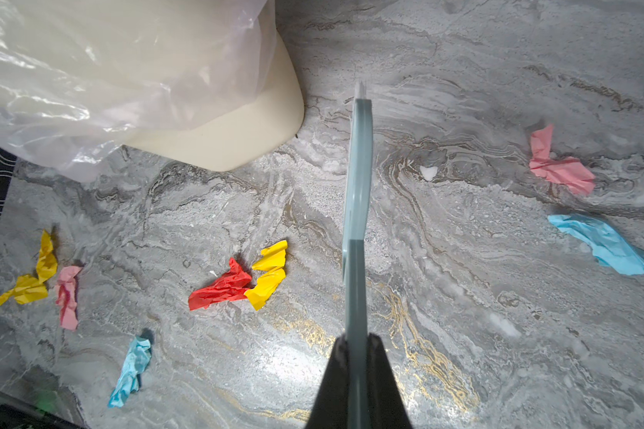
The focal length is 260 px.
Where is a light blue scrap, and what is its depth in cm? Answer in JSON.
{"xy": [614, 253], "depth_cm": 25.0}
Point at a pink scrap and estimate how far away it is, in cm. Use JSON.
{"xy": [566, 171], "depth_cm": 27.1}
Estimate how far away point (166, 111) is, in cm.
18.9
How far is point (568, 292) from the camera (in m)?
0.27
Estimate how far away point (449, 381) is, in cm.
28.4
